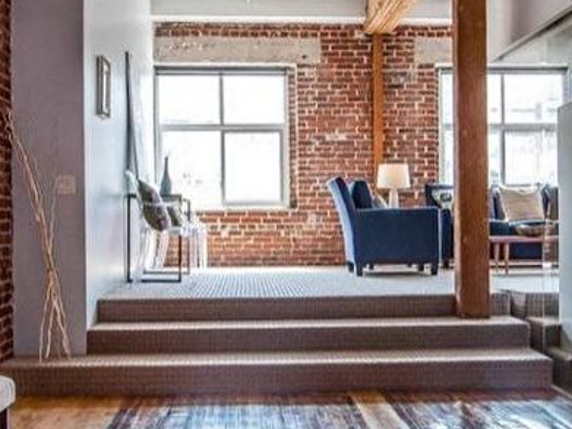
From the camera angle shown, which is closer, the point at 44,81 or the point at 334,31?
the point at 44,81

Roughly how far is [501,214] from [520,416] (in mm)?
4712

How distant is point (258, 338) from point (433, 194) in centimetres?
429

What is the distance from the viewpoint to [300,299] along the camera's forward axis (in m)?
5.77

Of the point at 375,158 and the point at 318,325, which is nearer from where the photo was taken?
the point at 318,325

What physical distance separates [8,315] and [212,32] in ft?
18.4

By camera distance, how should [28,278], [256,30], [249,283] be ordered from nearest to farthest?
1. [28,278]
2. [249,283]
3. [256,30]

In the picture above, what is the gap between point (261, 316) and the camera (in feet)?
18.8

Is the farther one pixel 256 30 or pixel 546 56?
pixel 256 30

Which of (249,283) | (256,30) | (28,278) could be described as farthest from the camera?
(256,30)

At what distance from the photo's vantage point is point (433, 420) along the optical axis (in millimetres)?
4353

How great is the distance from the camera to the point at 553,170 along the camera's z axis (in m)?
5.72

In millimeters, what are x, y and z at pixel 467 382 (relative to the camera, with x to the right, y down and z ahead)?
(1141, 1070, 5139)

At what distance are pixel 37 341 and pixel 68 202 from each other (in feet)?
3.10

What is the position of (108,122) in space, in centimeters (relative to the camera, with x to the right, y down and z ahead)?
(-142, -74, 614)

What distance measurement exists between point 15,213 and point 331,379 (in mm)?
2324

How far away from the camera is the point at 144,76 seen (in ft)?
28.1

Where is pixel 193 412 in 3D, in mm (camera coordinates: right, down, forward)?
(-530, 1131, 4454)

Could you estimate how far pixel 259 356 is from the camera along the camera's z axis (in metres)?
5.21

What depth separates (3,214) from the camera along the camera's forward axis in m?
4.85

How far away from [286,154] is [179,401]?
18.3 feet

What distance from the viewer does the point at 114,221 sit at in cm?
646

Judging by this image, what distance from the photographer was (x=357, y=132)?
9941 millimetres
